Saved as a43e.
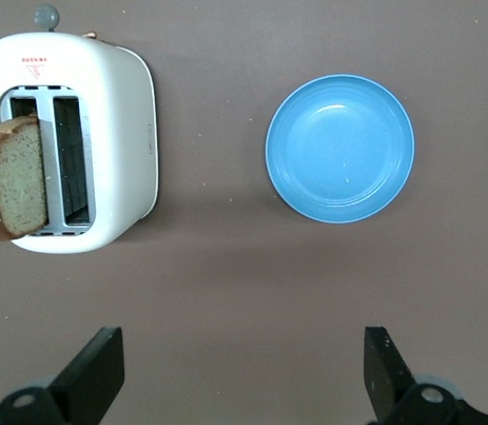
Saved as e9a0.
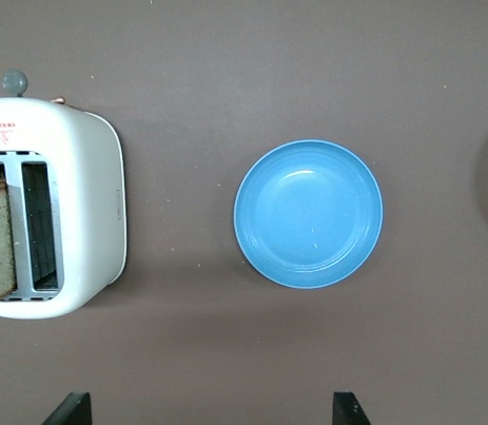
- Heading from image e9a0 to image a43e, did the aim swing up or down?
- down
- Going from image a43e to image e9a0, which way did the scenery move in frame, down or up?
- down
